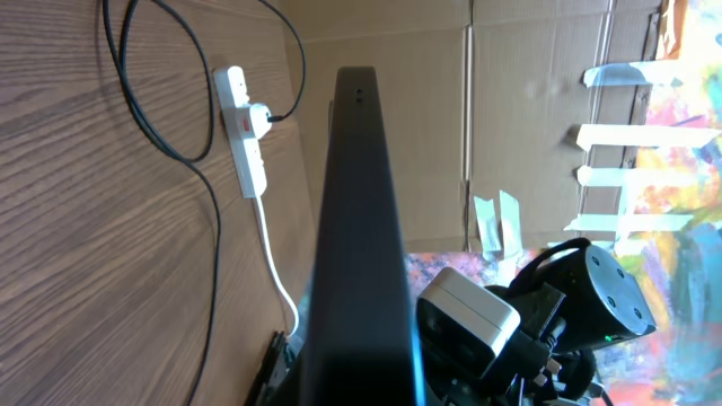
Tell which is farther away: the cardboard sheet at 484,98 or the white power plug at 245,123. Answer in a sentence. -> Between the cardboard sheet at 484,98 and the white power plug at 245,123, the greater distance from the camera belongs to the cardboard sheet.
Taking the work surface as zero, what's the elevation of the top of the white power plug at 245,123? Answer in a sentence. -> The top of the white power plug at 245,123 is 0.055 meters above the work surface.
